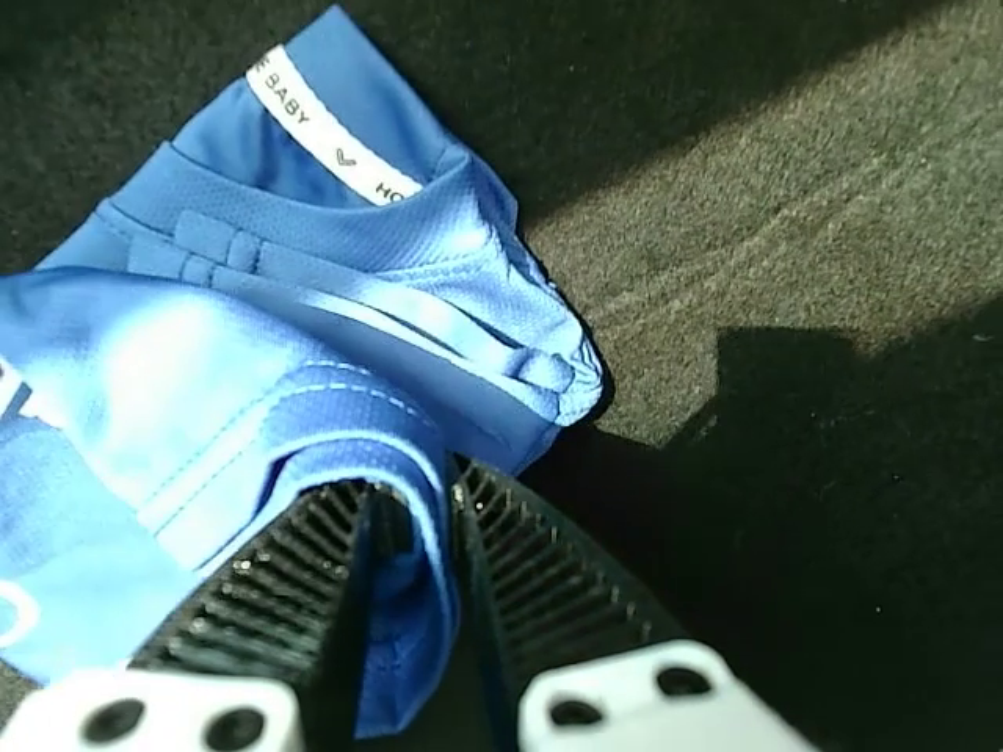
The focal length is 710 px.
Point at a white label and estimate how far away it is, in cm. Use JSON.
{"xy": [322, 135], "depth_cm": 17.2}
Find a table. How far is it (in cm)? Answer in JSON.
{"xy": [814, 235], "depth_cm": 17.4}
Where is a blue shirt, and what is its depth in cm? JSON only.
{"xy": [284, 359], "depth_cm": 14.3}
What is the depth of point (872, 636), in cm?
20.3
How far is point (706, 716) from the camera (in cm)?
7.2
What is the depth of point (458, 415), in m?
0.170
